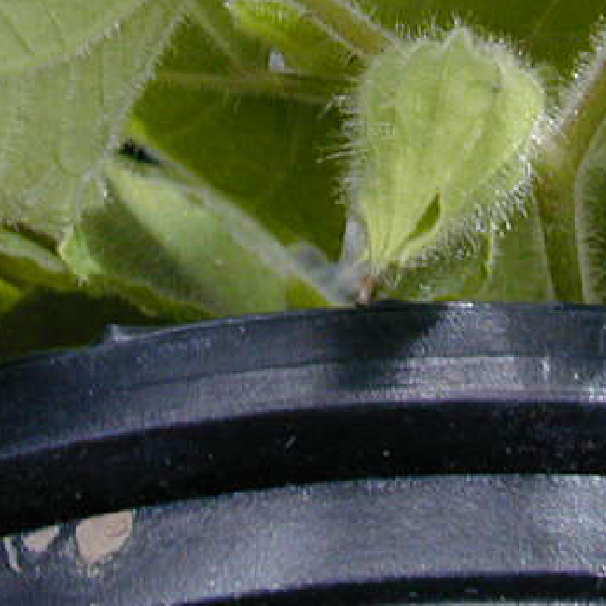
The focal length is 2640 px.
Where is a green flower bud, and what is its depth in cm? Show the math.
Position in the image: (438, 144)
Opposite edges: (373, 277), (489, 40)
Apparent span = √((489 − 373)² + (277 − 40)²) = 264 px
Real span ≈ 1.7 cm
Distance = focal length × real span ÷ apparent span = 2640 × 1.7 ÷ 264 = 17.0 cm
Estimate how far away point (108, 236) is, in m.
0.201
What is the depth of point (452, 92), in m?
0.169
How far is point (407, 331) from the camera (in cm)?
15.7
